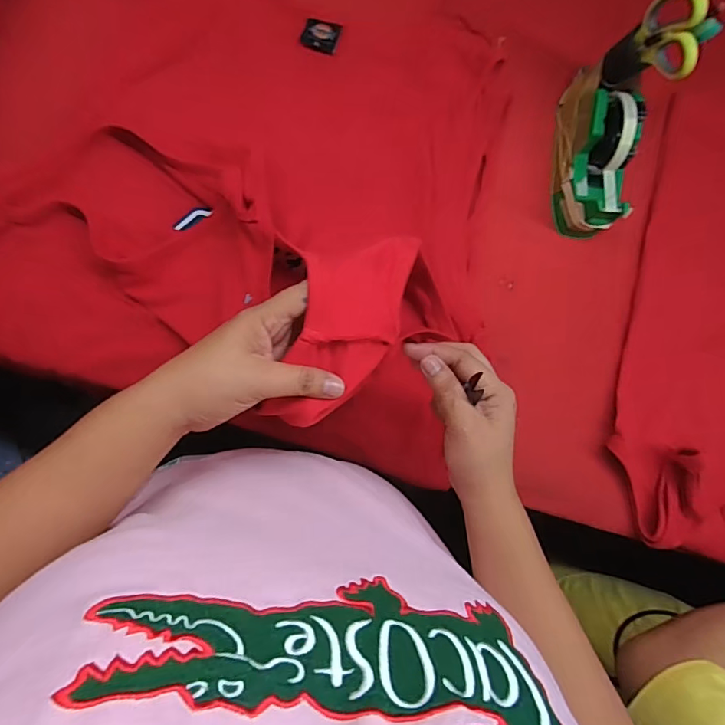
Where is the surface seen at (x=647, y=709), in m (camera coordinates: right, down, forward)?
(0.261, 0.317, 0.431)

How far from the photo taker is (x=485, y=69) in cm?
53.7

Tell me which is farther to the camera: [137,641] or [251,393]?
[251,393]

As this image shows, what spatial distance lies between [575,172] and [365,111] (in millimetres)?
255

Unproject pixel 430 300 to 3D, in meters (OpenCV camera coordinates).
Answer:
(0.077, -0.071, 0.536)

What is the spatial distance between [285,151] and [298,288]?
29.8 cm

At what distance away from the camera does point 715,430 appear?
0.60m

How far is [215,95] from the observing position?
56.6cm

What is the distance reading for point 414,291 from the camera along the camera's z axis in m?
0.53

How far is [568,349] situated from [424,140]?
312 mm

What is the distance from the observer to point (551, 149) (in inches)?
22.92

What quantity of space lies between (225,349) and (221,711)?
0.21 m

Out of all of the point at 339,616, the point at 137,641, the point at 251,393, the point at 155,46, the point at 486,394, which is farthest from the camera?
the point at 155,46

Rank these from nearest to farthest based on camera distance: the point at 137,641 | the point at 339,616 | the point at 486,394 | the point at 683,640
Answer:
1. the point at 137,641
2. the point at 339,616
3. the point at 486,394
4. the point at 683,640

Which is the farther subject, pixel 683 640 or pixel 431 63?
pixel 431 63

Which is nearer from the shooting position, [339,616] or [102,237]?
[339,616]

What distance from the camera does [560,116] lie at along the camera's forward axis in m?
0.57

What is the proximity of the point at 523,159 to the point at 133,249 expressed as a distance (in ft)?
1.54

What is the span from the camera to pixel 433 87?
54.5 centimetres

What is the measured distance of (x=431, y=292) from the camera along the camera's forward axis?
20.93 inches

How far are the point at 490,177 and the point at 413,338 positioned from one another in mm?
222

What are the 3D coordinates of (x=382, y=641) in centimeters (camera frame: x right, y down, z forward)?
(0.9, 12.5, 21.0)

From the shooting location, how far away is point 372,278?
35.6cm
